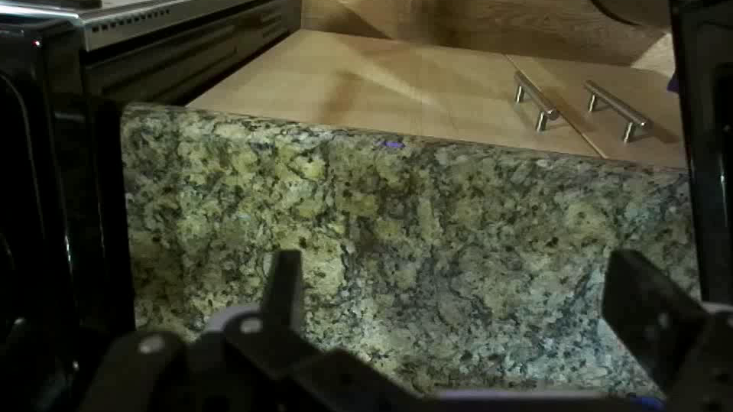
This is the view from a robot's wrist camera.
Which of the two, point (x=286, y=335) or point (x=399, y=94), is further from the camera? point (x=399, y=94)
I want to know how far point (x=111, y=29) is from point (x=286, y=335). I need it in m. around 0.398 m
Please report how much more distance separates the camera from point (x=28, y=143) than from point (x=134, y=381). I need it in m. around 0.285 m
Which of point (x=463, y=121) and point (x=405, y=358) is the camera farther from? point (x=463, y=121)
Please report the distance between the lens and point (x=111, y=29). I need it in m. around 0.428 m
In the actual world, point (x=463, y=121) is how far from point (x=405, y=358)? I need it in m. around 0.252 m
